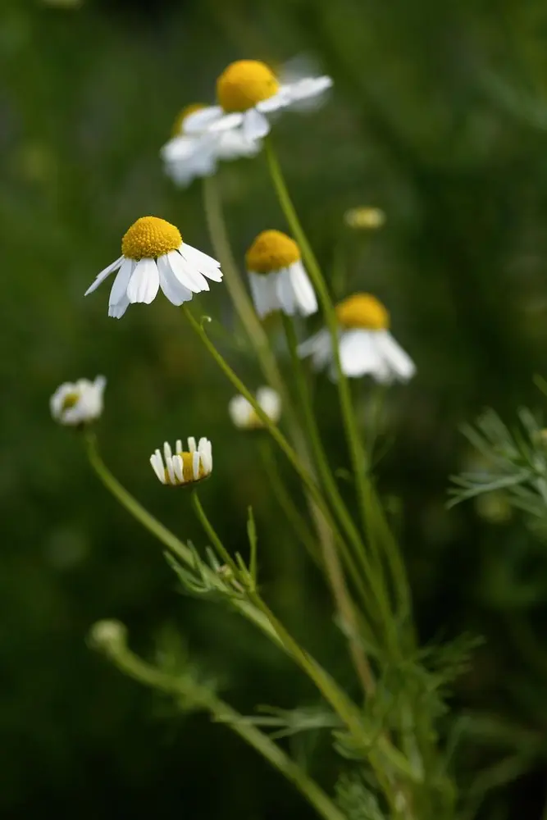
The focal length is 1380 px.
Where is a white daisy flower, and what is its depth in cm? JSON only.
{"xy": [251, 99], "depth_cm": 23.2}
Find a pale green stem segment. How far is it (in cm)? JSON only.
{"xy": [342, 382], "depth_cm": 21.2}
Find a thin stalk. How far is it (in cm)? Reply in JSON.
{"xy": [275, 438], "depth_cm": 20.3}
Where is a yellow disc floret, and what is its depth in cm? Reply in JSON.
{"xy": [245, 85], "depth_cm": 23.3}
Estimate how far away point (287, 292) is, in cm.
22.0
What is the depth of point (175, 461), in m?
0.199
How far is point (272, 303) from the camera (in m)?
0.220
